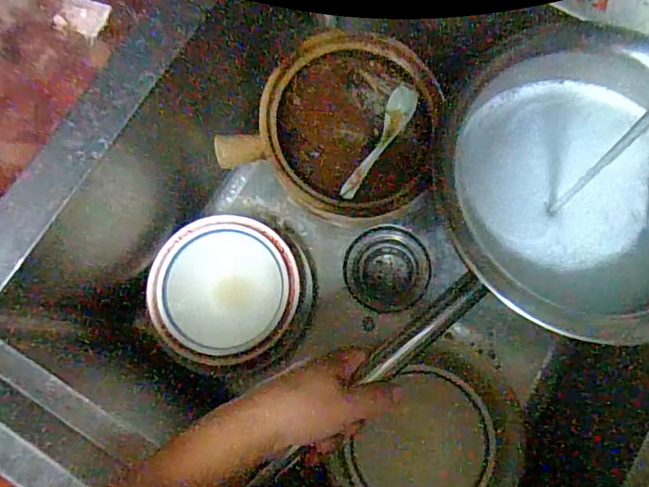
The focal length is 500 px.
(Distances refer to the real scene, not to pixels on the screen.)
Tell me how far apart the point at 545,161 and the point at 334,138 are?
0.898 feet

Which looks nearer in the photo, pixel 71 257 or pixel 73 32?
pixel 71 257

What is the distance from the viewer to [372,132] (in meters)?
0.64

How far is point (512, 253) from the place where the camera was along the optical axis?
443 millimetres

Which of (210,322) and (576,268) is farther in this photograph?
(210,322)

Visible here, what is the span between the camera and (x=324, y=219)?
2.095 feet

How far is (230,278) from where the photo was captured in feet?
2.03

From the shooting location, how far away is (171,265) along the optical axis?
1.929 ft

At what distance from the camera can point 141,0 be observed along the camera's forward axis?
0.55 metres

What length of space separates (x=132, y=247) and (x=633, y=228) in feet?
1.65

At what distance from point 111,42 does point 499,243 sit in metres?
0.45

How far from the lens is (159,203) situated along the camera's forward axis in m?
0.57

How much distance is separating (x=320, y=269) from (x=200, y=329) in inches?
6.40

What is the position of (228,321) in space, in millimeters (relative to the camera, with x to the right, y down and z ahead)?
(-115, 94, 614)

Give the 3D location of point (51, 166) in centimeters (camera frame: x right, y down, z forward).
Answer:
(-22.5, -6.4, 43.1)

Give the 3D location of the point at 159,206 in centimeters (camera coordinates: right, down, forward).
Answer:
(-18.4, -4.1, 57.5)

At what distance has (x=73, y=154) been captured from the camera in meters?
0.44

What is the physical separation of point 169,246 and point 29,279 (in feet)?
0.55

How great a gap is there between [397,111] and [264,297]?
11.47 inches

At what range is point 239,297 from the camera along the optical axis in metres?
0.62

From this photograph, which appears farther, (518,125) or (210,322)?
(210,322)
